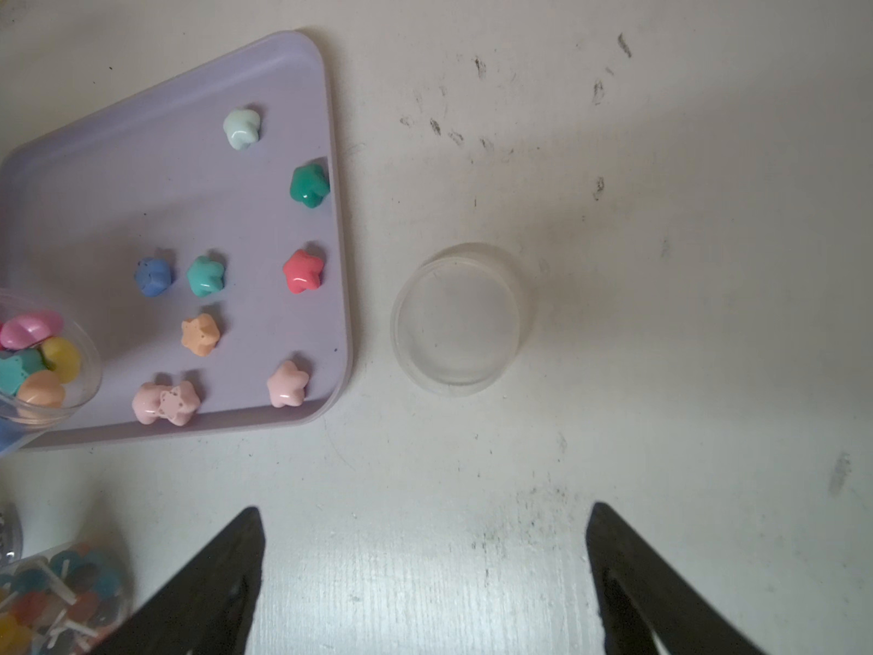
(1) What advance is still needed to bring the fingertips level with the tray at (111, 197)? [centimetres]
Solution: About 22.2 centimetres along the axis.
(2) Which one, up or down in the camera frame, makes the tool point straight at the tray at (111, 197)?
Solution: The answer is up.
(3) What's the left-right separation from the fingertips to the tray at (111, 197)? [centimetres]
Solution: Approximately 23.4 centimetres to the left.
